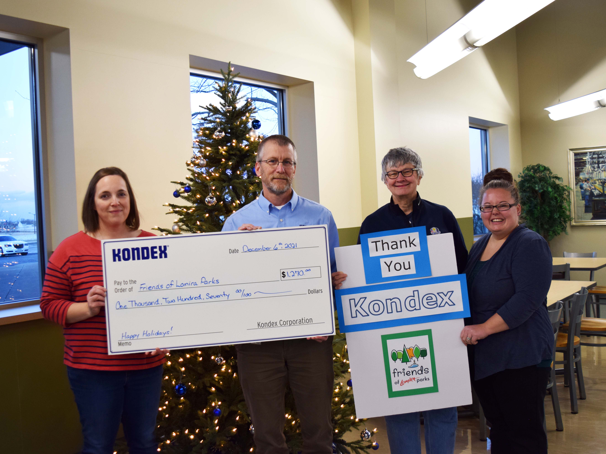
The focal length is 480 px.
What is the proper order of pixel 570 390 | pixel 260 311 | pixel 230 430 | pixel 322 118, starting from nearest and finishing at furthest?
pixel 260 311
pixel 230 430
pixel 570 390
pixel 322 118

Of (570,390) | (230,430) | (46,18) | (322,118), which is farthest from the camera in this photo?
(322,118)

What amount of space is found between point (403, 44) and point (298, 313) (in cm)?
509

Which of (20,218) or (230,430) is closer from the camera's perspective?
(230,430)

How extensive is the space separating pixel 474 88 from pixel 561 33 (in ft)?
7.43

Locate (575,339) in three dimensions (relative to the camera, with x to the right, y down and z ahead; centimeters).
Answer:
(210, 87, 368)

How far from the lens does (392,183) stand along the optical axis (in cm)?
208

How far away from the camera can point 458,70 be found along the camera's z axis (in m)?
7.03

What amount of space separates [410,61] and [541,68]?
5093 millimetres

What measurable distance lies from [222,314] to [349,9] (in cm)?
427

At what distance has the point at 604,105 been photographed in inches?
260

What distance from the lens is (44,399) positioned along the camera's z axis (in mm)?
2817

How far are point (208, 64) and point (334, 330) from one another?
2.86 meters

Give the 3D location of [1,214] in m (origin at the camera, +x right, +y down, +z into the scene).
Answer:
(-1.86, -0.08, 2.95)

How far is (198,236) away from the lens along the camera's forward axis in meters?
1.85

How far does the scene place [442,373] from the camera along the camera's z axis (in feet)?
6.47

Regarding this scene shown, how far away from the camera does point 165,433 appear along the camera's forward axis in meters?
2.52

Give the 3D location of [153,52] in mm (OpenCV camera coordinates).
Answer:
(-1078, -1262, 3428)

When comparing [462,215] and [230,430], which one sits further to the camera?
[462,215]

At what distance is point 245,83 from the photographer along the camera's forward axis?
4457 mm

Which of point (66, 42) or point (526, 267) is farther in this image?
point (66, 42)

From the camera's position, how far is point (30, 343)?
279cm

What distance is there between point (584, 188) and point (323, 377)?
7.99 m
